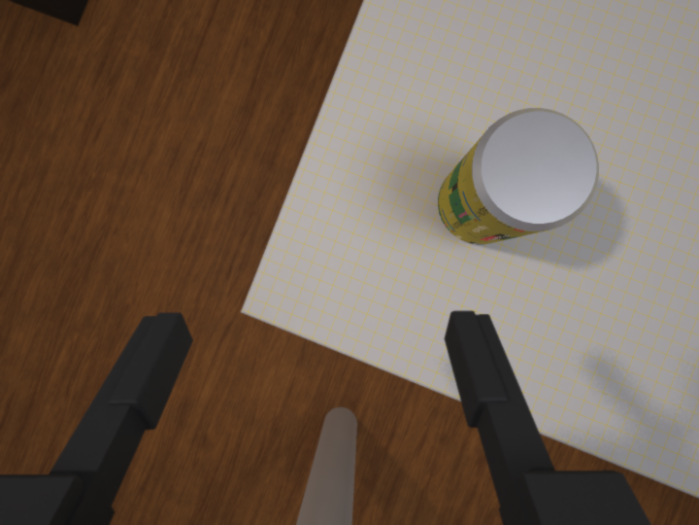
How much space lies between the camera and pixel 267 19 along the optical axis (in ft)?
3.33

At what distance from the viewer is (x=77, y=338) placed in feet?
3.33

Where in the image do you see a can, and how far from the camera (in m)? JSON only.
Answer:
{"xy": [520, 178], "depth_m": 0.209}

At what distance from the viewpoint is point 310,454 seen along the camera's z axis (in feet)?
3.21

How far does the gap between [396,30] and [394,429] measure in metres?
0.93

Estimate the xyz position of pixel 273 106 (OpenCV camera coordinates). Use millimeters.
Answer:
(-215, -439, 1008)

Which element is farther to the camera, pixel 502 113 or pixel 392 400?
pixel 392 400

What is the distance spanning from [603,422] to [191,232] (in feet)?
3.25

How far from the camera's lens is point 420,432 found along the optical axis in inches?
38.07

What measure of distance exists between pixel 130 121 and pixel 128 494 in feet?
3.45

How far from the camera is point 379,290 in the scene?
0.32 meters

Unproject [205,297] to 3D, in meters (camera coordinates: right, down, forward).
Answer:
(-0.404, 0.099, 1.002)

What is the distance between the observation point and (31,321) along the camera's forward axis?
1022 millimetres

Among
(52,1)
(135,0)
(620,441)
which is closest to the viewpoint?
(620,441)

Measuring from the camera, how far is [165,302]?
1007 mm

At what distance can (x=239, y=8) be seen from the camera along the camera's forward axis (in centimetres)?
102.0

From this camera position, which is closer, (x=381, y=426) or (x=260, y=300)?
(x=260, y=300)

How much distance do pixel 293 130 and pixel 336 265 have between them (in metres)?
0.79
